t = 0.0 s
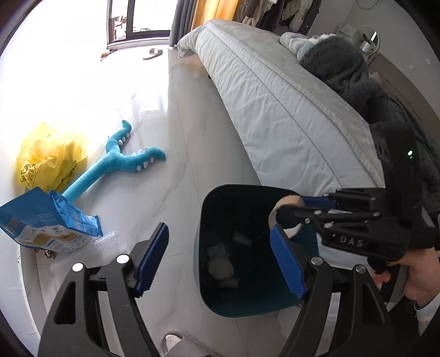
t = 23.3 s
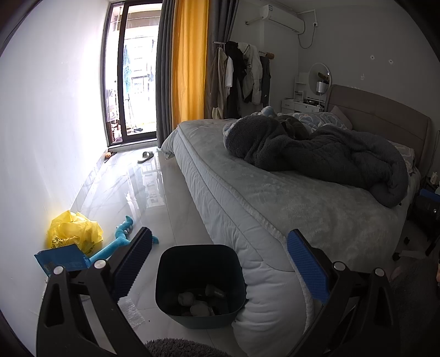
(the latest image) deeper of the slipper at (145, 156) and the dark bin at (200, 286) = the slipper
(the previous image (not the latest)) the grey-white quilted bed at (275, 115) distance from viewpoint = 0.340 m
